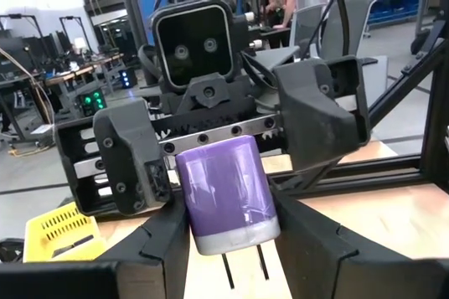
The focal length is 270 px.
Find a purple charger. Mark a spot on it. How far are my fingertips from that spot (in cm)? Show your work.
Where the fingertips would meet: pixel (229, 201), depth ≈ 11.0 cm
Purple charger: pixel (227, 197), depth ≈ 8.8 cm
Ahead = object depth - fingertip depth = 8.8 - 11.0 = -2.2 cm
Right of the fingertips ≈ -0.3 cm
Down from the fingertips ≈ -0.5 cm
Total distance = sqrt(ahead^2 + right^2 + down^2) = sqrt((-2.2)^2 + (-0.3)^2 + (-0.5)^2) = 2.3 cm
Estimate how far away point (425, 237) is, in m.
0.370
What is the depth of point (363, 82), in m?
0.150
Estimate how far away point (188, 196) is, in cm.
9.1
